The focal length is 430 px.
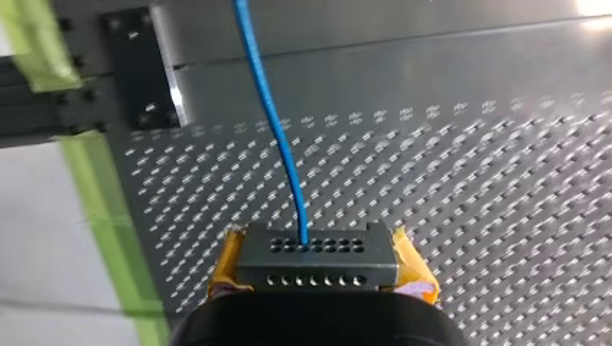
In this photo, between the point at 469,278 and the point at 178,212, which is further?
the point at 178,212

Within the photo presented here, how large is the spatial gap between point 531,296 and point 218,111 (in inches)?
12.44

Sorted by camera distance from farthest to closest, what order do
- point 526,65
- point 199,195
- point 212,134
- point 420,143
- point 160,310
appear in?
1. point 160,310
2. point 199,195
3. point 212,134
4. point 420,143
5. point 526,65

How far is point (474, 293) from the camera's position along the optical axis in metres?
0.392

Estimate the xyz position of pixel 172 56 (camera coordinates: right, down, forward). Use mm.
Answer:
(-112, -106, 359)

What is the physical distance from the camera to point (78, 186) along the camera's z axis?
43.2cm

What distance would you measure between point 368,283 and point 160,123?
0.316 metres

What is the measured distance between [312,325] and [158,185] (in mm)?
364

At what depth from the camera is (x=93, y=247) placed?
1.511ft

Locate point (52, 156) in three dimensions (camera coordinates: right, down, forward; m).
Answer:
(-0.247, -0.028, 0.423)

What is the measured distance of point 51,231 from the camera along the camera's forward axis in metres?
0.465

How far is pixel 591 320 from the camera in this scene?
0.381m

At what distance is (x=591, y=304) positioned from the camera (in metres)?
0.376

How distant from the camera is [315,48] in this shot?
0.334 meters

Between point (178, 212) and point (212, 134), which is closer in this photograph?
point (212, 134)

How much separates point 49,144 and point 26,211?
3.61 inches

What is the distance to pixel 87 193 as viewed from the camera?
43.3 cm

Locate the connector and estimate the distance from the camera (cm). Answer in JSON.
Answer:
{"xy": [318, 254], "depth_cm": 11.2}
